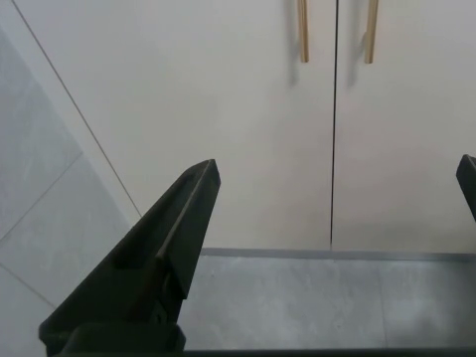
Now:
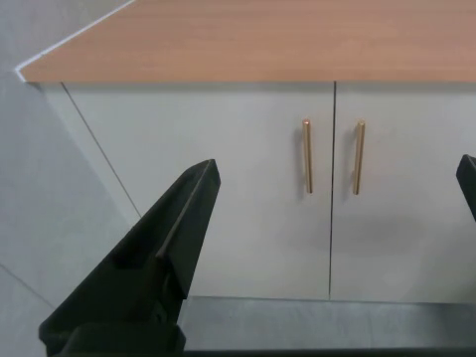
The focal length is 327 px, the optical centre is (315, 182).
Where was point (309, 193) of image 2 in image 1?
[304, 76]
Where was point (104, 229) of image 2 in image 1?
[33, 130]
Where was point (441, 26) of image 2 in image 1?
out of view
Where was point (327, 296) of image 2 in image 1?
[328, 247]
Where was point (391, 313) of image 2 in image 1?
[404, 271]
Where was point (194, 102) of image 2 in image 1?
out of view
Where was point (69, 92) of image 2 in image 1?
out of view
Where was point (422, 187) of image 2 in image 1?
[458, 59]
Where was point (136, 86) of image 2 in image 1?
out of view
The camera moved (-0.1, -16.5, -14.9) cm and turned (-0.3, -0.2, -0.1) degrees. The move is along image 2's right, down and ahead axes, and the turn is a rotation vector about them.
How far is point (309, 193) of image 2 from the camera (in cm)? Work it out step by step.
Match in image 1: (304, 76)
Lens distortion: small
Corrected for the turn = (304, 76) rotated by (0.3, 0.2, 0.1) degrees = (305, 74)
Shift in y = 74 - 193 = -119 px
Pixels from centre = 74 - 182 = -108 px
Depth = (focal length * move down - pixels from centre * move ahead) / shift = (327 * (-16.5) - (-108) * (-14.9)) / (-119) = (-5395.5 - 1609.2) / (-119) = -7004.7 / (-119) = 58.9 cm
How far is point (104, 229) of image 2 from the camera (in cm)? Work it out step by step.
Match in image 1: (33, 130)
Lens distortion: small
Corrected for the turn = (33, 130) rotated by (0.3, 0.2, 0.1) degrees = (35, 128)
Shift in y = 128 - 229 = -101 px
Pixels from centre = 128 - 182 = -54 px
Depth = (focal length * move down - pixels from centre * move ahead) / shift = (327 * (-16.5) - (-54) * (-14.9)) / (-101) = (-5395.5 - 804.6) / (-101) = -6200.1 / (-101) = 61.4 cm
